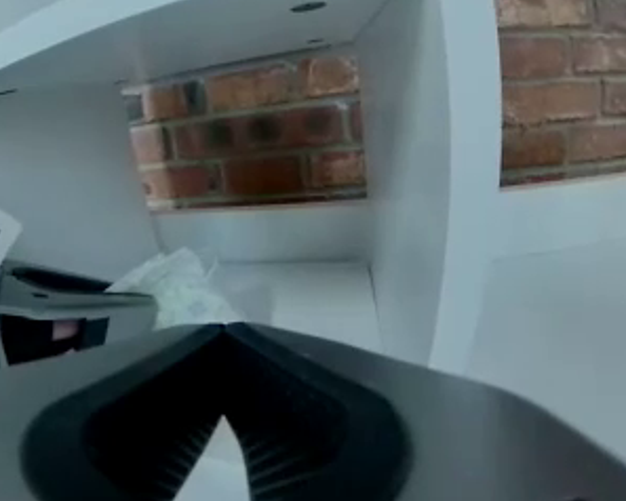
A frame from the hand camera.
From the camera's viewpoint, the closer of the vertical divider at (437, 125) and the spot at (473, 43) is the spot at (473, 43).
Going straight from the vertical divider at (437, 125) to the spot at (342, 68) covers 12.3 inches.
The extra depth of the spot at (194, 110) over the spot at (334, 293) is 1.9 inches.
